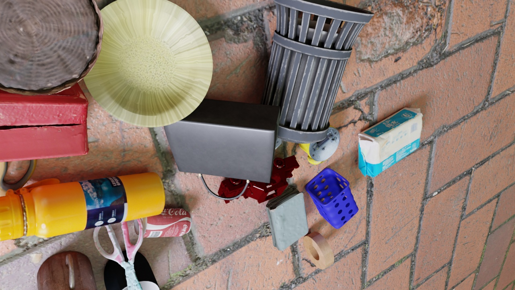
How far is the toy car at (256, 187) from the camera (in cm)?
75.8
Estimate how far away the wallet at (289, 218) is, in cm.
87.2
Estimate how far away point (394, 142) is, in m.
0.907
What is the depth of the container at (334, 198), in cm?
90.3
